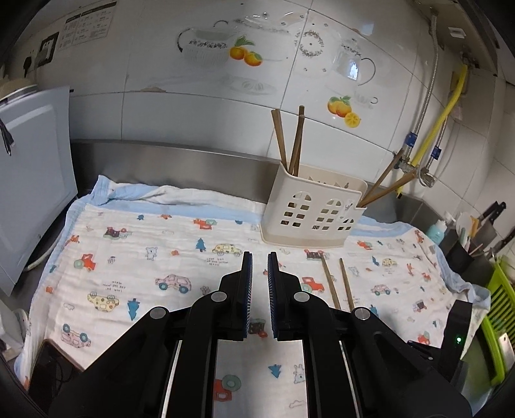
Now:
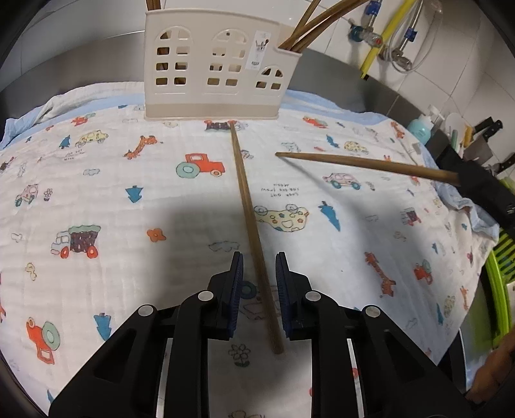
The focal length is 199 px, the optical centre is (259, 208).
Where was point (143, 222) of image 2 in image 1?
hidden
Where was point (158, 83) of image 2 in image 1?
[282, 223]
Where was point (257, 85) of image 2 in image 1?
[338, 229]
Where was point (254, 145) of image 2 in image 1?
[335, 271]
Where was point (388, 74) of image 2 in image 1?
[416, 187]
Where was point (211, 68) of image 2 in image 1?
[317, 219]
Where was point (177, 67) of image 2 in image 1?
[298, 216]
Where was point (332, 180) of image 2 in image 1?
[375, 290]
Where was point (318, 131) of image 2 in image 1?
[367, 253]
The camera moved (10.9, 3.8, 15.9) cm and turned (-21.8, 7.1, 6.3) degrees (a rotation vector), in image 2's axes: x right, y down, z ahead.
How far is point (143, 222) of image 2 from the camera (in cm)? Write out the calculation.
Match in image 1: hidden, so can't triangulate
Estimated depth ≈ 13.0 cm
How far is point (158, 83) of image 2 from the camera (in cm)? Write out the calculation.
Match in image 1: (282, 223)
Lens distortion: too large to triangulate
Estimated depth ≈ 17.3 cm
